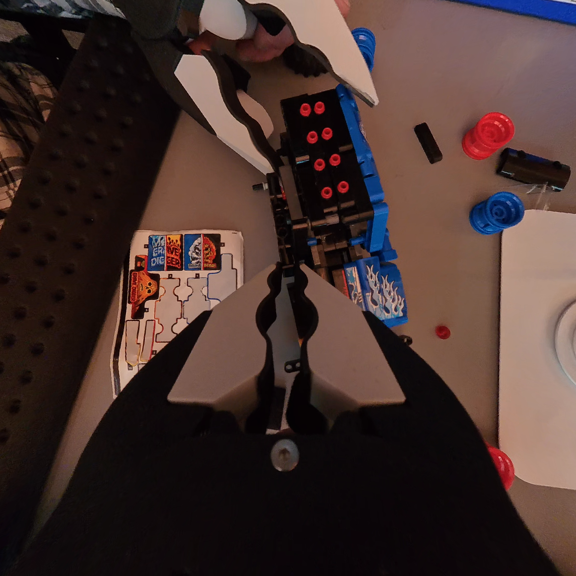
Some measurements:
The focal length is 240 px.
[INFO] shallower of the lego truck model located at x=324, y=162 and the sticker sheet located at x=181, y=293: the lego truck model
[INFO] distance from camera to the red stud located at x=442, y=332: 203 mm
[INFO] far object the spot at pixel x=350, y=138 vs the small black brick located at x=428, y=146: the small black brick located at x=428, y=146
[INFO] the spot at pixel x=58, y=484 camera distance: 191 mm
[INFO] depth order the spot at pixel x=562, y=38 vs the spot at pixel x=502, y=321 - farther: the spot at pixel x=562, y=38
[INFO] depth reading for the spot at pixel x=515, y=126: 228 mm
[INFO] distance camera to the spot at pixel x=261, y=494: 44 mm
